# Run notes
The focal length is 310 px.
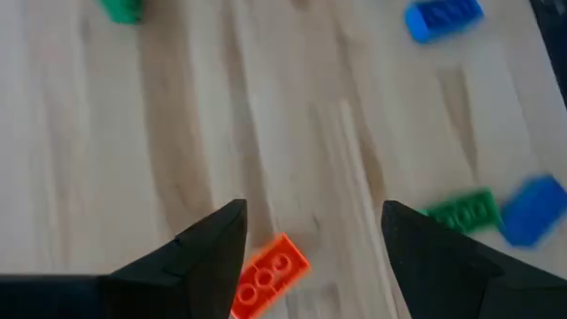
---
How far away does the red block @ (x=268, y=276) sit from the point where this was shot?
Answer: ~23.2cm
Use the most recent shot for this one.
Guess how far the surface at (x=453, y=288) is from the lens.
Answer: ~6.8cm
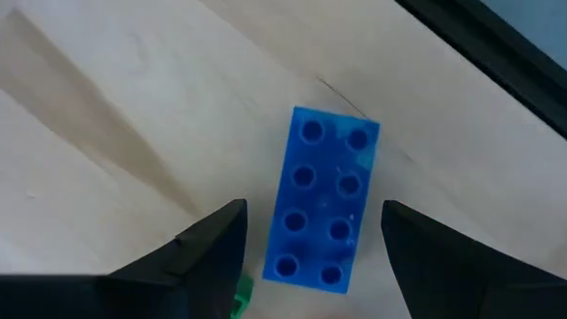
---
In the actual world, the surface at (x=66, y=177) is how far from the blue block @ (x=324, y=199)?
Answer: ~11.7cm
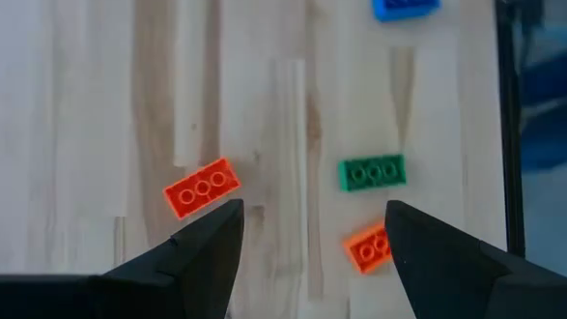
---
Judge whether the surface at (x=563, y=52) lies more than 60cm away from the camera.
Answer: no
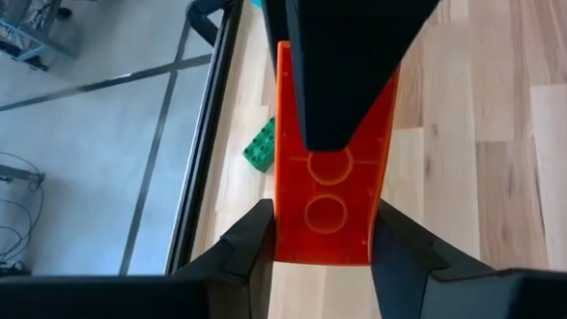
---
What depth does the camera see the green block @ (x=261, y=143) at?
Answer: ~38.2cm
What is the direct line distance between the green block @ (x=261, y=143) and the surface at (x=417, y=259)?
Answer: ~32.4cm
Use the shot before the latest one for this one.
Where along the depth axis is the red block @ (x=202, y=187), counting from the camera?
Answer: ~29.8cm
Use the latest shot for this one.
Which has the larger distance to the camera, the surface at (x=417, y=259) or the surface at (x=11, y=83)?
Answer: the surface at (x=11, y=83)
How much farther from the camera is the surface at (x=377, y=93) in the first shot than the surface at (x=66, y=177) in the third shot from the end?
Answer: 15.4cm
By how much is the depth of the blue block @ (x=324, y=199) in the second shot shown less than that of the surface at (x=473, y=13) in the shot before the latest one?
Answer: 25.2cm
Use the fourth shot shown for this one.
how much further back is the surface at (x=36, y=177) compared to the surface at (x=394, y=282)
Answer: ~266.6cm
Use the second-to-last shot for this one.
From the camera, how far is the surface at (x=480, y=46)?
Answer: ~36.4cm
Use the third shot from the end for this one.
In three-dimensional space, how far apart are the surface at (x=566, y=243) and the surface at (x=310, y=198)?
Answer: ~13.0cm
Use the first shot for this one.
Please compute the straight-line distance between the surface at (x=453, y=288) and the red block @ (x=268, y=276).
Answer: ~18.1cm
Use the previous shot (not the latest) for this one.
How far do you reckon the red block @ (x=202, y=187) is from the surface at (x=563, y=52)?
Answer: ~43.9cm
